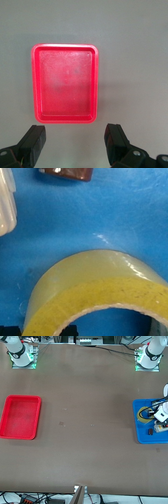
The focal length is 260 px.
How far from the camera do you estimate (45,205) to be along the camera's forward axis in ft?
0.53

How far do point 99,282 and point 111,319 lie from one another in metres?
0.08

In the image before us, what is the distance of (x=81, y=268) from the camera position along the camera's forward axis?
0.14m

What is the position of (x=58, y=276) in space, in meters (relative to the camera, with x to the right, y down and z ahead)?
(-0.015, 0.014, 0.146)

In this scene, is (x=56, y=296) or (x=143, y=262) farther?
(x=143, y=262)

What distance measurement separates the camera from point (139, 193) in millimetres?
167

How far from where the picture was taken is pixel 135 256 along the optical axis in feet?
0.59

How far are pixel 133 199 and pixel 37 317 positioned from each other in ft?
0.31

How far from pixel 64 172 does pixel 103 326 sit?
116 millimetres

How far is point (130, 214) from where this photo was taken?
0.17m

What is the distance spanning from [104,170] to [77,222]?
0.04m

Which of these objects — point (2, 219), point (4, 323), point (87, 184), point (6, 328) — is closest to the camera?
point (2, 219)

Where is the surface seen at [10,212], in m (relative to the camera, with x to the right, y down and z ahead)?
(-0.037, -0.020, 0.124)

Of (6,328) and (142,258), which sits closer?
(6,328)

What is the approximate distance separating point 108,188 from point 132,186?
0.049ft

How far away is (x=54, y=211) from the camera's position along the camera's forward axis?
16.3 centimetres

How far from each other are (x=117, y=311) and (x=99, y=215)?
0.07 m

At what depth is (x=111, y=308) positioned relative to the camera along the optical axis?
189 mm

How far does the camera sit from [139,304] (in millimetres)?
125

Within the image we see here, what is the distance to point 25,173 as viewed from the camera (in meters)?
0.15

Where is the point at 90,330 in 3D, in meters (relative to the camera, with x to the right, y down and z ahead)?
(0.004, 0.058, 0.192)

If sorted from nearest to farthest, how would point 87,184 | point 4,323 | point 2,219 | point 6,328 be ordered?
1. point 2,219
2. point 6,328
3. point 87,184
4. point 4,323

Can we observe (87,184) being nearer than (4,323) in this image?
Yes
